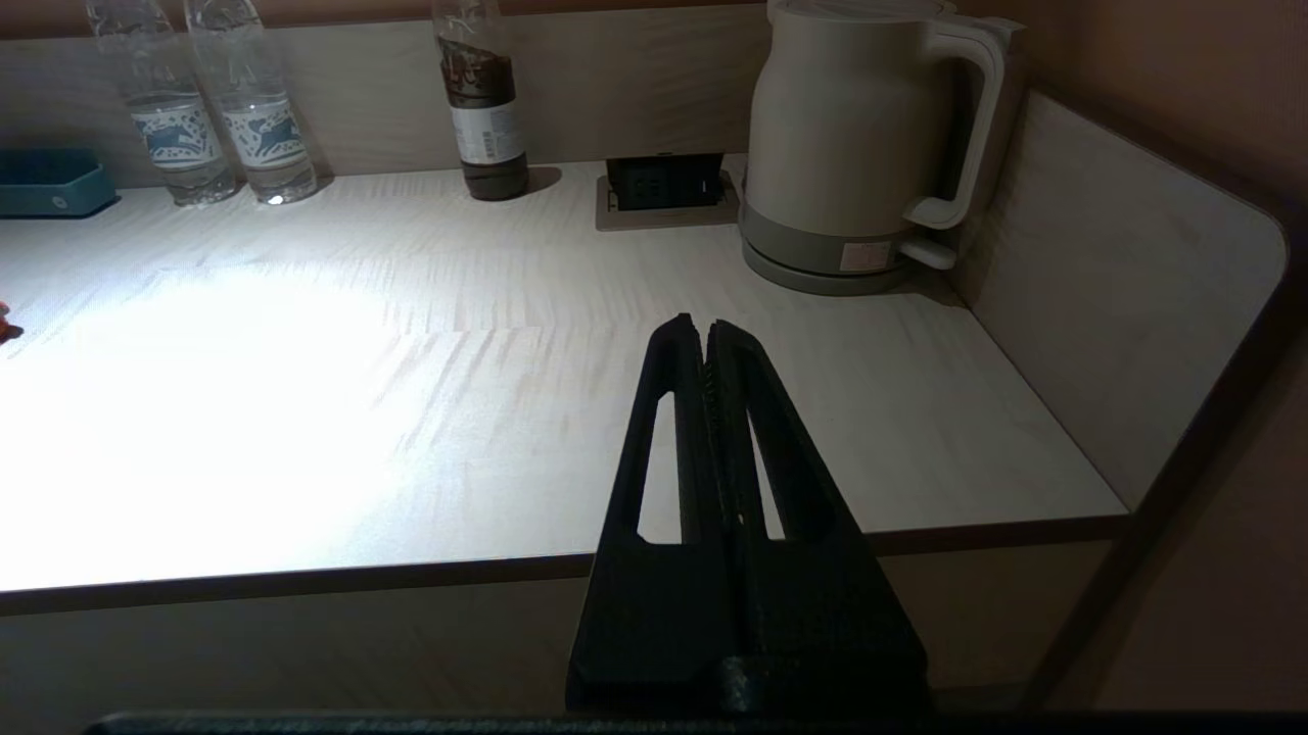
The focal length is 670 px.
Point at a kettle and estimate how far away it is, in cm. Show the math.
Pixel: (851, 110)
Edge pixels: (751, 128), (982, 162)
Size in pixels = √((982 - 751)² + (162 - 128)²) = 233 px
Real size ≈ 16.0 cm
Distance from the camera = focal length · real size / size in pixels = 670 · 16.0 / 233 = 46.0 cm
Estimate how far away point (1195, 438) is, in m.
0.300
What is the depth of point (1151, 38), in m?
0.322
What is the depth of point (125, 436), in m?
0.400
